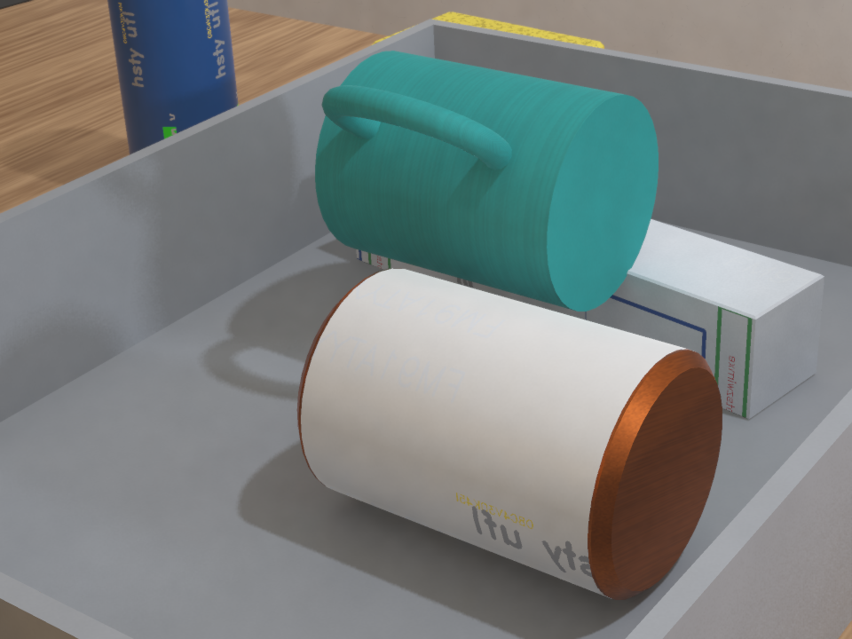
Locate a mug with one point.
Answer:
[498,193]

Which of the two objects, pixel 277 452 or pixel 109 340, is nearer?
pixel 277 452

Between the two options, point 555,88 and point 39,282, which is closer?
point 555,88

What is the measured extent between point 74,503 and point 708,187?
11.95 inches

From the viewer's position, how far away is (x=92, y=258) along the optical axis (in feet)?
1.867

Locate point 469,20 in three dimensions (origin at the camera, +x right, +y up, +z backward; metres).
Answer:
(0.024, 0.162, -0.835)

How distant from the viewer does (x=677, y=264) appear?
54.9 centimetres

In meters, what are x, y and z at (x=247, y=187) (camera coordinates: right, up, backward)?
(-0.073, 0.054, -0.630)

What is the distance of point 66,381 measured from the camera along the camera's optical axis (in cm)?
57.3

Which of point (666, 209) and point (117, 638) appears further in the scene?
point (666, 209)

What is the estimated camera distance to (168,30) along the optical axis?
2.213 ft

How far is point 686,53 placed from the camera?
1.045 m

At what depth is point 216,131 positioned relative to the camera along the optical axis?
0.607 metres

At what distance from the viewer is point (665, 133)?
0.658 meters

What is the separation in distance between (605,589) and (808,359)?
16.1 cm

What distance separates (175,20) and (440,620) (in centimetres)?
33.6

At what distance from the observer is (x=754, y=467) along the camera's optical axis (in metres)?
0.505

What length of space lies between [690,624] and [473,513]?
0.365 feet
